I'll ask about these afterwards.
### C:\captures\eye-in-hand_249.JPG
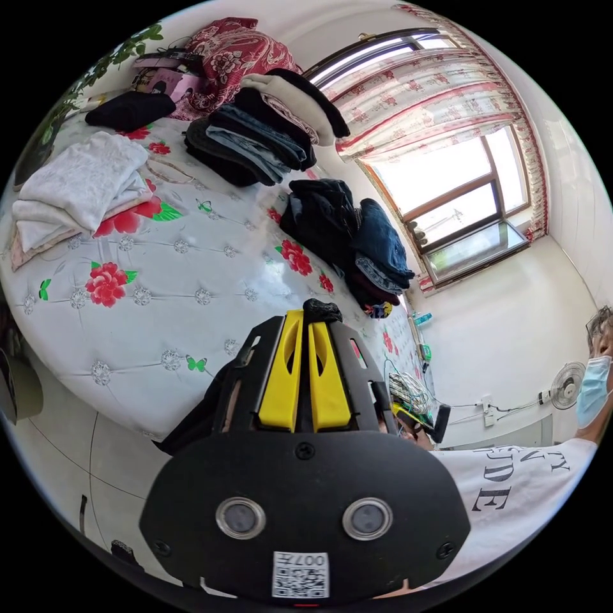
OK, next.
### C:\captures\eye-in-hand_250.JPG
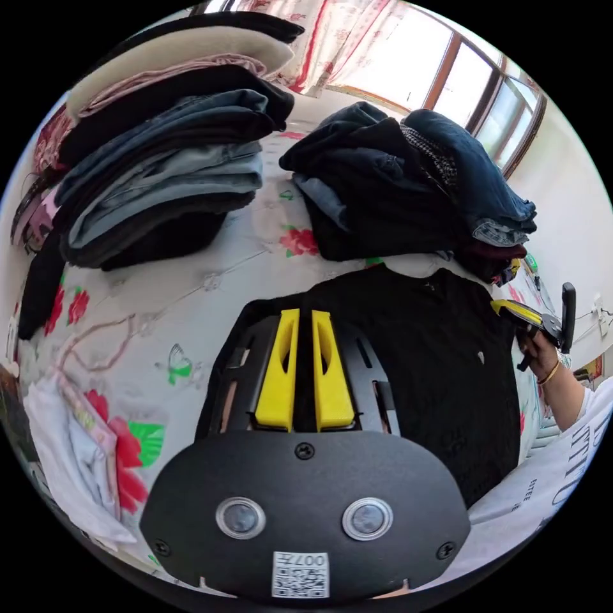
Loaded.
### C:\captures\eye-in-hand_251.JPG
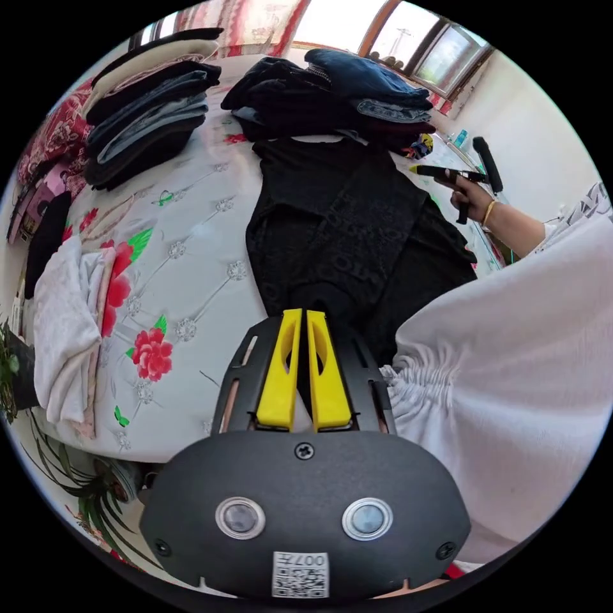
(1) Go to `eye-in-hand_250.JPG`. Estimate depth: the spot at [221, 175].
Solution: 17.7 centimetres.
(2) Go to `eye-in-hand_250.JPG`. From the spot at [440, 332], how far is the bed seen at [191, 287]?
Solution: 42.3 centimetres.
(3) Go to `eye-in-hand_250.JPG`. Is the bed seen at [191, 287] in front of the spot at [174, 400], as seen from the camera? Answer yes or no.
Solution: No.
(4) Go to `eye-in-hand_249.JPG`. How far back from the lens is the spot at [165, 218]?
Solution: 29.3 centimetres.
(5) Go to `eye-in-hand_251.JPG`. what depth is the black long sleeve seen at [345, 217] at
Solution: 32.2 centimetres.
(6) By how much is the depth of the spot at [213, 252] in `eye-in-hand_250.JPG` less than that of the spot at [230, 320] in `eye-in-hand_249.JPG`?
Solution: 8.2 centimetres.
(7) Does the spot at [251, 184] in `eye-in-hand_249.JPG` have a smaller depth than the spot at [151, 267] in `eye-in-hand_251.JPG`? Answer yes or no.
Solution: No.
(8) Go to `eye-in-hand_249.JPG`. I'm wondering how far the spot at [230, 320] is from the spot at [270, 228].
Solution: 37.4 centimetres.
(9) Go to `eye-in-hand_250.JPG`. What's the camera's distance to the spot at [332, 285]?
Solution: 27.7 centimetres.
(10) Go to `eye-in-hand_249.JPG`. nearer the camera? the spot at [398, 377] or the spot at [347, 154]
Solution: The spot at [398, 377].
